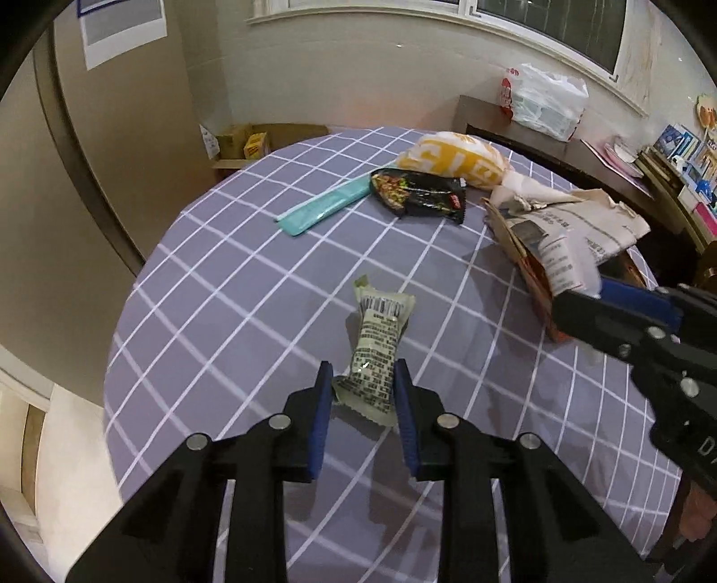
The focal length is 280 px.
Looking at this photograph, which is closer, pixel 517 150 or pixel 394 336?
pixel 394 336

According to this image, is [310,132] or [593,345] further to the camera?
[310,132]

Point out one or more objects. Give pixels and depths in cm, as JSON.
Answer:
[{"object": "dark sideboard", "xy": [551, 147], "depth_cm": 53.6}, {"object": "white plastic bag", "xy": [547, 101], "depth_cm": 50.6}, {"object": "black snack packet", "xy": [421, 192], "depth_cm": 20.8}, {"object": "pale green snack wrapper", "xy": [376, 355], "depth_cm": 11.7}, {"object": "teal strip", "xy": [323, 206], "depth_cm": 20.4}, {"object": "yellow-and-white bag", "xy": [456, 160], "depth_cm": 19.0}]

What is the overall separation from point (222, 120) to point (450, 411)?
1485mm

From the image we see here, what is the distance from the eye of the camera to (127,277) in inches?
22.97

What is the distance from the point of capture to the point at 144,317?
0.148 metres

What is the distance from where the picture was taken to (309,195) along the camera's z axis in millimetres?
219

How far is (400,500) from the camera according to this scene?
103 mm

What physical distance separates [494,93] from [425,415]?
1.097 m

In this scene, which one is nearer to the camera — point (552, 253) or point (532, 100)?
point (552, 253)

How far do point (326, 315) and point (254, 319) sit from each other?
4.3 cm

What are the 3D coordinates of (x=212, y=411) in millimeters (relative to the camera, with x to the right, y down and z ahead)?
(-78, 58, 121)

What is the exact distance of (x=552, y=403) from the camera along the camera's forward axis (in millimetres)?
129

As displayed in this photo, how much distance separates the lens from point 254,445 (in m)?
0.065

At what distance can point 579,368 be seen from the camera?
140 mm

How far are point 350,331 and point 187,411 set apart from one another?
104mm

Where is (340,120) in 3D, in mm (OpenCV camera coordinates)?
(-85, -741, 965)

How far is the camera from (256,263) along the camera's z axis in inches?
6.95
